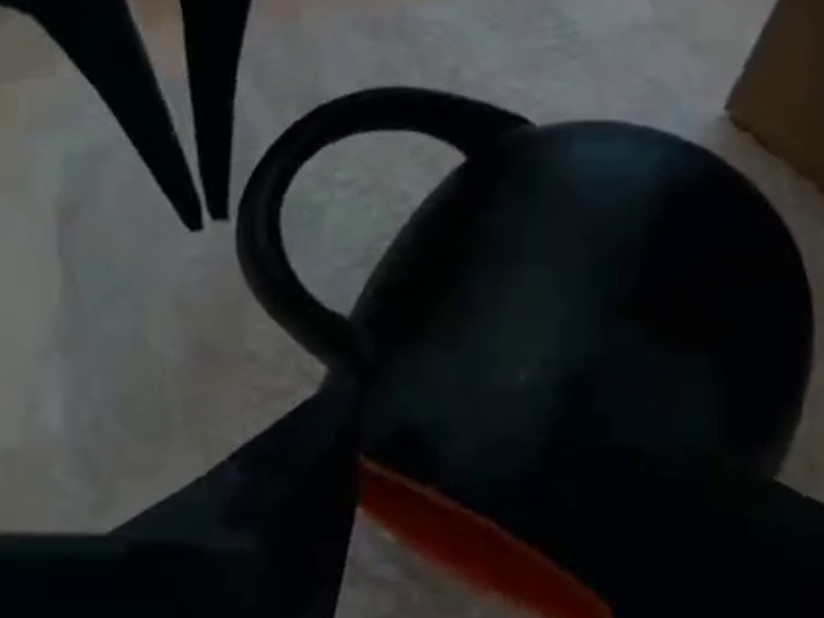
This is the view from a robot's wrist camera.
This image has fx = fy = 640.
Is the gripper going to be short of the handle at column 444, row 116 even after moving 10 centimeters in the direction it points? True or false? false
